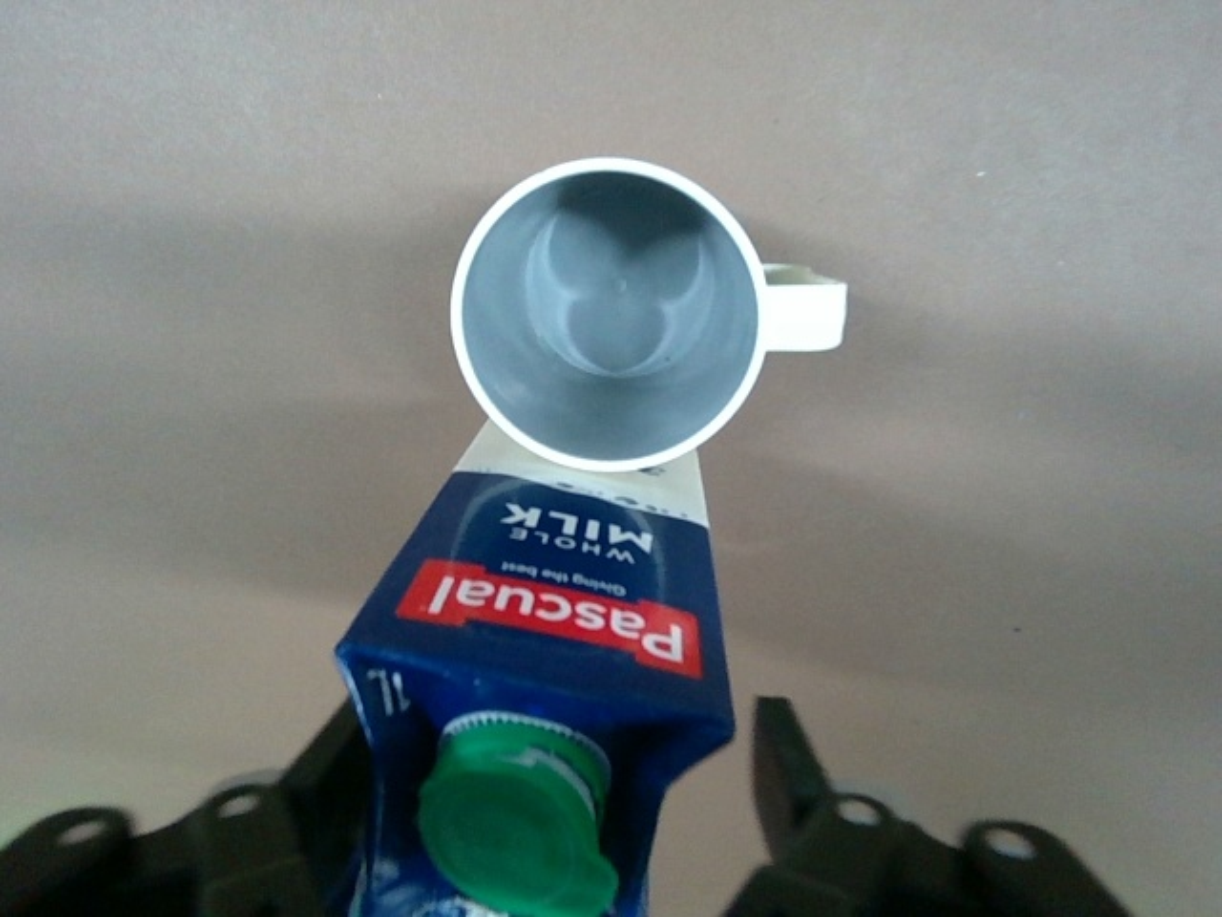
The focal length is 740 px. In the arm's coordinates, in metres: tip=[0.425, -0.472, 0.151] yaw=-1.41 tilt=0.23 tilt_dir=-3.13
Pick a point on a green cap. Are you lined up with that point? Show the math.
Green cap: pixel (516, 788)
Spot straight below the gripper: (570, 746)
Gap right in the picture ≈ -0.004 m
Gap up in the picture ≈ 0.025 m, after correcting for the viewing angle (in raw pixels, the point is below the landing spot)
Picture right, in the arm's axes = (cos(yaw), sin(yaw)) = (cos(-1.41), sin(-1.41)) = (0.160, -0.987)
Picture up, in the arm's axes = (-sin(yaw), cos(yaw)) = (0.987, 0.160)
Move = gap right · picture right + gap up · picture up = -0.004 · (0.160, -0.987) + 0.025 · (0.987, 0.160) = (0.024, 0.008) m
Goal = tip + move = (0.425, -0.472) + (0.024, 0.008) = (0.449, -0.464) m
Length of the move = √(0.024² + 0.008²) = 0.025 m
Lined up (within 0.02 m)? 0.025 ≥ 0.02, so no
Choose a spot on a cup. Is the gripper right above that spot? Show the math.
Cup: pixel (617, 306)
Spot straight below the gripper: (570, 746)
Gap right in the picture ≈ 0.006 m
Gap up in the picture ≈ 0.080 m
Picture right, in the arm's axes = (cos(yaw), sin(yaw)) = (cos(-1.41), sin(-1.41)) = (0.160, -0.987)
Picture up, in the arm's axes = (-sin(yaw), cos(yaw)) = (0.987, 0.160)
Move = gap right · picture right + gap up · picture up = 0.006 · (0.160, -0.987) + 0.080 · (0.987, 0.160) = (0.080, 0.007) m
Goal = tip + move = (0.425, -0.472) + (0.080, 0.007) = (0.505, -0.465) m
Length of the move = √(0.080² + 0.007²) = 0.080 m
Lined up (within 0.02 m)? 0.080 ≥ 0.02, so no
